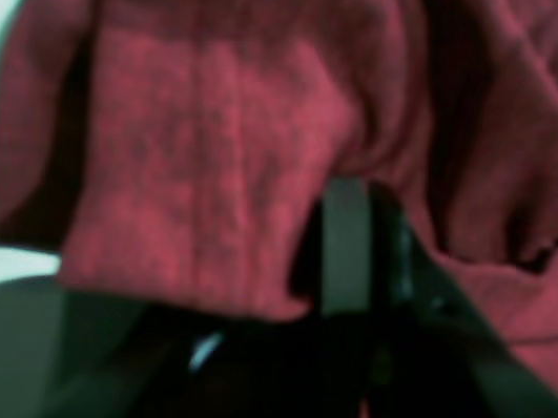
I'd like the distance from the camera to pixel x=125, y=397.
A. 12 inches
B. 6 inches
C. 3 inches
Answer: C
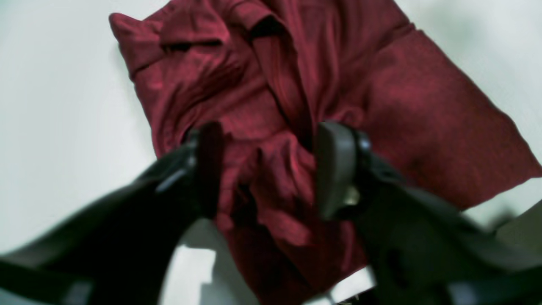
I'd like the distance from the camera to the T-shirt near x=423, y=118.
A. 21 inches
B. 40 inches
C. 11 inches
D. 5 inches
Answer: D
